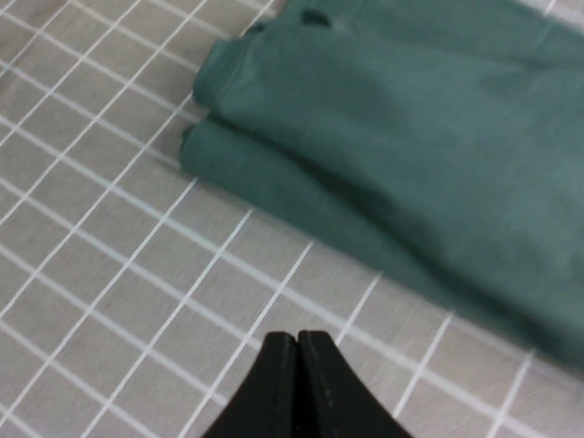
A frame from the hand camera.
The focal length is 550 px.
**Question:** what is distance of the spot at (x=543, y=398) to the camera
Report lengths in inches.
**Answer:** 12.5 in

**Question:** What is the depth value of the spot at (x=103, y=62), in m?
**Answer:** 0.450 m

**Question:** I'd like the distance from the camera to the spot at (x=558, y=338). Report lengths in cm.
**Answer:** 31.1 cm

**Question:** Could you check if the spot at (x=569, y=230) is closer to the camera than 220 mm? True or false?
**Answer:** false

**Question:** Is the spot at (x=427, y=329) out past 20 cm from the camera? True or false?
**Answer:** true

